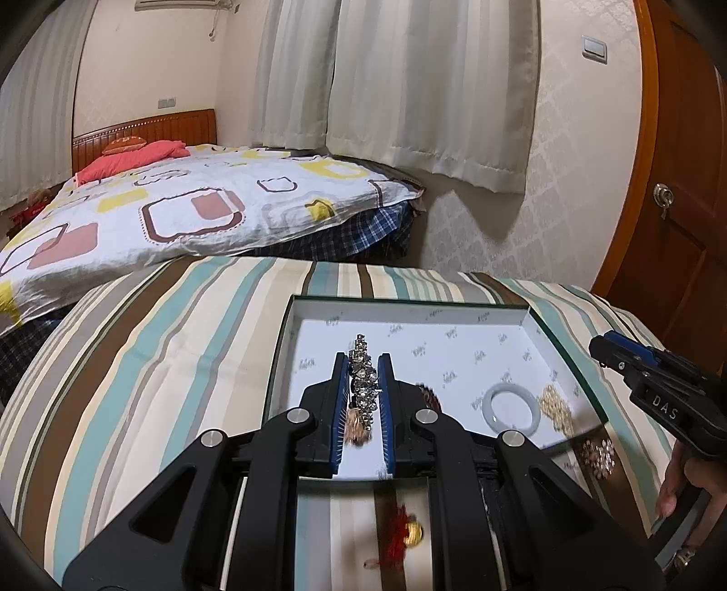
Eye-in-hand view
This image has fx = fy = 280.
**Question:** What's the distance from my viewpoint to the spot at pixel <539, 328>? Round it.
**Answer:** 33 centimeters

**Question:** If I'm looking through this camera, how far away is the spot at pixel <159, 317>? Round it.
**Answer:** 30 centimeters

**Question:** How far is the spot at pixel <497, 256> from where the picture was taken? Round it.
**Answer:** 92 centimeters

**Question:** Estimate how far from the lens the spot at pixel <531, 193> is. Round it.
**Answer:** 75 centimeters

